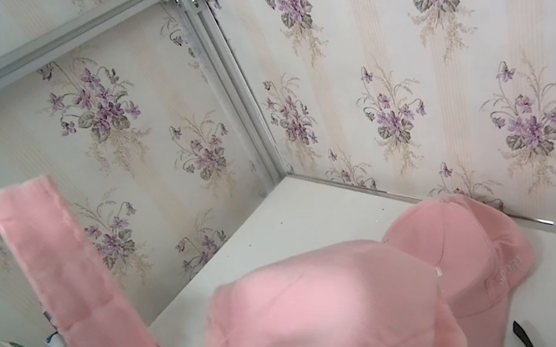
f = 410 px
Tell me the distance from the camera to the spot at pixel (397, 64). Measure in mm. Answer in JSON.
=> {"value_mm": 575}
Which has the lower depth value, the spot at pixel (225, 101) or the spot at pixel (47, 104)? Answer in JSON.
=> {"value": "spot at pixel (47, 104)"}
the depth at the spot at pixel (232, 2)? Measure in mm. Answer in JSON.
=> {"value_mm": 719}
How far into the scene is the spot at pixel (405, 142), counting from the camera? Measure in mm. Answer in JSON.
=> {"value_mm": 645}
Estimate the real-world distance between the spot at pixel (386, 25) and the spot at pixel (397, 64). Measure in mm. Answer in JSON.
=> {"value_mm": 55}
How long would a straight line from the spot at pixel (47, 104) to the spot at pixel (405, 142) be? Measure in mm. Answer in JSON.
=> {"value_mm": 532}
